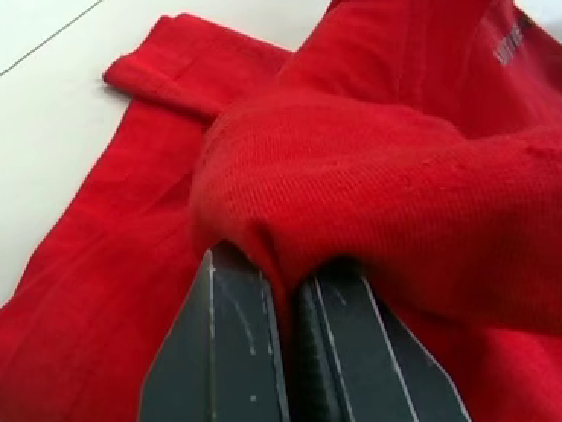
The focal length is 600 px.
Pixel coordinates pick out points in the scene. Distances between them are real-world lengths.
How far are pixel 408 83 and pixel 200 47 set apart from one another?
9.6cm

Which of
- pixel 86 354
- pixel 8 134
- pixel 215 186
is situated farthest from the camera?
pixel 8 134

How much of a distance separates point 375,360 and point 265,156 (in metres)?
0.040

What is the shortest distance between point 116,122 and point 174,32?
0.059 meters

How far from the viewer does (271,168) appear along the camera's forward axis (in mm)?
89

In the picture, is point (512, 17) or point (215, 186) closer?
point (215, 186)

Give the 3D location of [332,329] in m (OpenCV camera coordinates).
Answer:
(0.006, 0.013, 0.068)

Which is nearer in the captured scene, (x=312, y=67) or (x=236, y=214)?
(x=236, y=214)

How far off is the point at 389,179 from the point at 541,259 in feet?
0.075

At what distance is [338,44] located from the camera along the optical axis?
18.2 cm

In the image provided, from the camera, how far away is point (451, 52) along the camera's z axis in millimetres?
201

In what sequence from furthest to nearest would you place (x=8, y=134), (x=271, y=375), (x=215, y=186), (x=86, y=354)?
1. (x=8, y=134)
2. (x=86, y=354)
3. (x=215, y=186)
4. (x=271, y=375)

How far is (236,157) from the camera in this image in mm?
97

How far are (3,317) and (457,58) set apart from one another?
0.520 ft

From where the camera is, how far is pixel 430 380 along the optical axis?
0.067m

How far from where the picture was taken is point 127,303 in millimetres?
138

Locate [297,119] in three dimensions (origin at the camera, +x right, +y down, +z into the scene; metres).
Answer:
(0.003, -0.017, 0.114)

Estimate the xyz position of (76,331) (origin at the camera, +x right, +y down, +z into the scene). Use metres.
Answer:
(-0.046, 0.027, 0.132)

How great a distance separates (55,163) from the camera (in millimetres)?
191

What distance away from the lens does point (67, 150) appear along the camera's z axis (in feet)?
0.644

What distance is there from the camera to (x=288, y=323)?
0.245 ft

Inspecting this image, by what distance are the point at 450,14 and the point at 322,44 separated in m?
0.048
